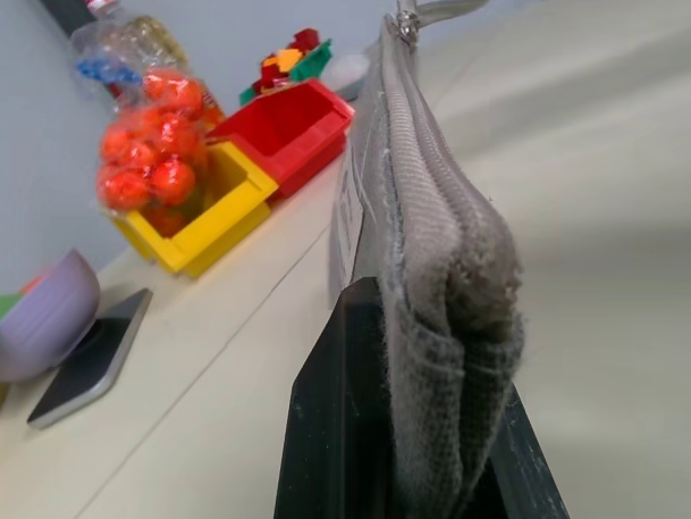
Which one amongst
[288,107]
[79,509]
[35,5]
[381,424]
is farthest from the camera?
[35,5]

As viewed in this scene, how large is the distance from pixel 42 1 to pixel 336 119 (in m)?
0.63

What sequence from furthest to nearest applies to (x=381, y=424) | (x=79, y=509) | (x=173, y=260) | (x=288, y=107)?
1. (x=288, y=107)
2. (x=173, y=260)
3. (x=79, y=509)
4. (x=381, y=424)

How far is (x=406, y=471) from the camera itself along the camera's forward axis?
58 millimetres

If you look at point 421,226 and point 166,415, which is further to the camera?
point 166,415

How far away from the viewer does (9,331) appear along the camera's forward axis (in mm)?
328

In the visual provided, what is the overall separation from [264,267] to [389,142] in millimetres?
270

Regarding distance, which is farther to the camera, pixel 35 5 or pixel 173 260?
pixel 35 5

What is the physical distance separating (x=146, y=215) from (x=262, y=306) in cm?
16.1

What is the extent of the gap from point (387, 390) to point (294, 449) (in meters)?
0.01

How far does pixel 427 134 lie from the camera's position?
8.0 cm

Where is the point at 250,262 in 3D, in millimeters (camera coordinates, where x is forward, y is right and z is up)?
(369, -79, -3)

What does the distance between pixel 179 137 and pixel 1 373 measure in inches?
9.25

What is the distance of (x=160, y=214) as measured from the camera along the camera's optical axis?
1.294ft

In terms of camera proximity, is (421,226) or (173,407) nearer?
(421,226)

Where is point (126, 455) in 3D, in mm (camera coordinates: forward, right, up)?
(244, -121, -108)

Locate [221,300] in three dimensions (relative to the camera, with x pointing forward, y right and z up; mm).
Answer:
(340, -94, -31)

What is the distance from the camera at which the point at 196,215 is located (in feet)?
1.39

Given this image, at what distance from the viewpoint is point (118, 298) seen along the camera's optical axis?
0.46 meters

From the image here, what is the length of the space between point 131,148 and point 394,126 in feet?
1.18

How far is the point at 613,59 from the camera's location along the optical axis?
1.088ft

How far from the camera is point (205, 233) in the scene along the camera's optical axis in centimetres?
38.3

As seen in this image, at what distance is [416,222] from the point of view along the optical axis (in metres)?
0.06
